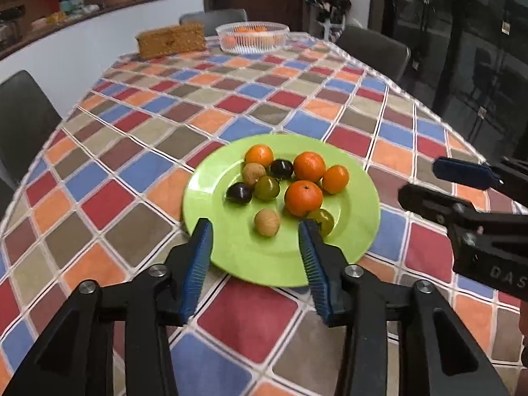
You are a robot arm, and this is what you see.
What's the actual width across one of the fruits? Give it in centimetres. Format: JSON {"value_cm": 4.1}
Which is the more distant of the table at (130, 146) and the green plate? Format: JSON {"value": "table"}
